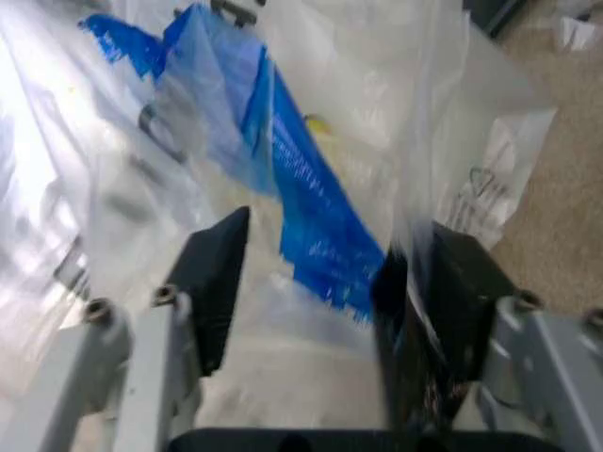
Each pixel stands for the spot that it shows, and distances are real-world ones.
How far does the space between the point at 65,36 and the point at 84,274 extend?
0.10m

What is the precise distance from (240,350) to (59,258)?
118 millimetres

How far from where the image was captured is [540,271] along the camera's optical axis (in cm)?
44.2

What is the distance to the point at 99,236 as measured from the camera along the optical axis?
0.605 ft

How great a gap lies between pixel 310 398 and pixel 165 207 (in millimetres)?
145

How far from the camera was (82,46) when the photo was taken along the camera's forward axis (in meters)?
0.17

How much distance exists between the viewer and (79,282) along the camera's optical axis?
18.2cm

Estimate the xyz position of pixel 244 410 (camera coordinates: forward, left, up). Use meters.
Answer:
(0.213, 0.038, -0.097)

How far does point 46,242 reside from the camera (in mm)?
174

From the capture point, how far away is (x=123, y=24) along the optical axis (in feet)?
0.56

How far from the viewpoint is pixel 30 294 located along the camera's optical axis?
174 mm

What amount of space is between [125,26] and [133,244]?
0.313 ft

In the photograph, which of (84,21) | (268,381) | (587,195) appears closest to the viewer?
(84,21)

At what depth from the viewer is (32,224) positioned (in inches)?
6.75

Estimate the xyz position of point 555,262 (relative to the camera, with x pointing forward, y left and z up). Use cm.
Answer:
(43.8, -37.6, -3.8)

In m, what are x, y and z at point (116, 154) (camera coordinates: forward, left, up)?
(0.182, 0.110, 0.033)

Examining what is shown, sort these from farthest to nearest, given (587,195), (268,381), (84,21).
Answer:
(587,195) → (268,381) → (84,21)

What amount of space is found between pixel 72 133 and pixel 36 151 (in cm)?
1.9

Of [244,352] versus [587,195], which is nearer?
[244,352]

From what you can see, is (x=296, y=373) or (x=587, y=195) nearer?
(x=296, y=373)

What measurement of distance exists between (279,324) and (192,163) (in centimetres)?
10.1

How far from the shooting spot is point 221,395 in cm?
21.0
